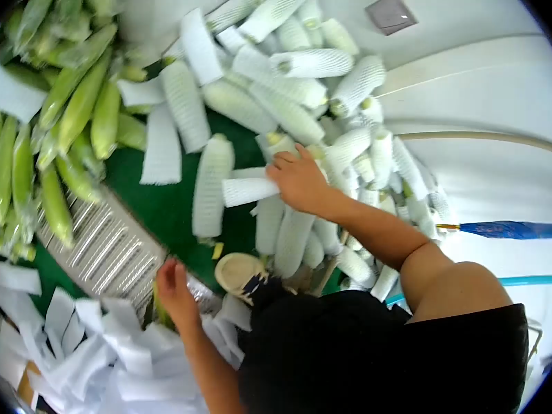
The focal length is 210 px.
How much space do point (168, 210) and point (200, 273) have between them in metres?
0.17

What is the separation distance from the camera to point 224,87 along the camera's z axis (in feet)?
1.37

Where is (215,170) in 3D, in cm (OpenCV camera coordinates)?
(-12.6, -7.7, 42.5)

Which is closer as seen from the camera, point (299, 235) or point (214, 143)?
point (214, 143)

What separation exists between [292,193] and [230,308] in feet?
1.00

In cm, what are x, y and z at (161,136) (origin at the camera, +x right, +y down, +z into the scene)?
(-22.3, -13.9, 35.5)

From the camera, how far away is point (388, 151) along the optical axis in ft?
1.71

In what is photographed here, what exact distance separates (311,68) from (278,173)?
0.23 meters

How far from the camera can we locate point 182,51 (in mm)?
348

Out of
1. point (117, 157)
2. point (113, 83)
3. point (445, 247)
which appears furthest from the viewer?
point (445, 247)

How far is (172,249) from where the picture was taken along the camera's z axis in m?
0.45

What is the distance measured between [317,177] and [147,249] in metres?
0.39

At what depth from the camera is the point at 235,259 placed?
474mm

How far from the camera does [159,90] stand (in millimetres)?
360

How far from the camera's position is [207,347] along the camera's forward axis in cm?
29.8

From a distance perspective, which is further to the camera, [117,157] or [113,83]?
[117,157]

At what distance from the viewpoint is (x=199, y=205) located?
0.43 meters

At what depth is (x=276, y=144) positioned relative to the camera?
0.47 m

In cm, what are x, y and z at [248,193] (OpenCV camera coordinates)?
(-5.3, -2.6, 40.3)

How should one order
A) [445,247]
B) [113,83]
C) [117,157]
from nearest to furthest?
[113,83] < [117,157] < [445,247]

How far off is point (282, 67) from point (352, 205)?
0.28 m

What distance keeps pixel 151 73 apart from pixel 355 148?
20.24 inches
